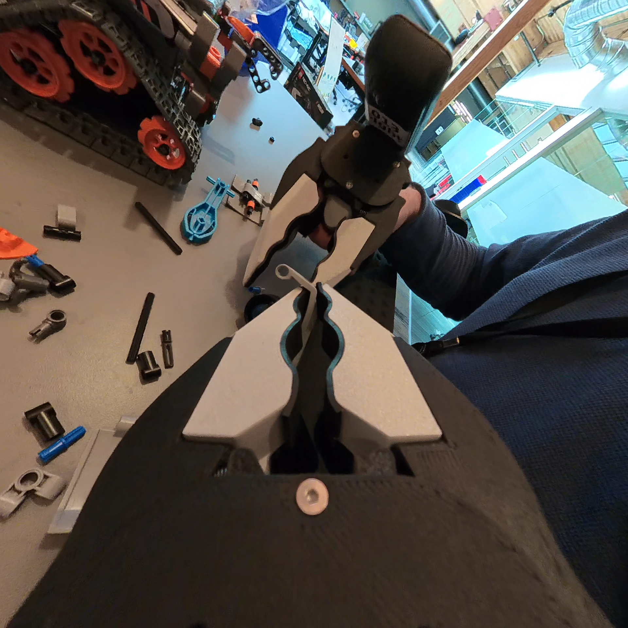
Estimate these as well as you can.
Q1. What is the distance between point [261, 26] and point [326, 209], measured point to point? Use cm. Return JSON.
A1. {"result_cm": 46.3}

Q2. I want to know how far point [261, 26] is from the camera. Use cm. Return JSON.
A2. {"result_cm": 45.1}

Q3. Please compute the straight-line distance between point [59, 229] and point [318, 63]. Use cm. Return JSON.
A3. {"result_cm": 655.0}

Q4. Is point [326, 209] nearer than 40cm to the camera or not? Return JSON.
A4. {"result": true}

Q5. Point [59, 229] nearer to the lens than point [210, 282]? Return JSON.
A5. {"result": true}

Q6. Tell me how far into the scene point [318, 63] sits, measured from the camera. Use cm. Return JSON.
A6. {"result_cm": 485.0}

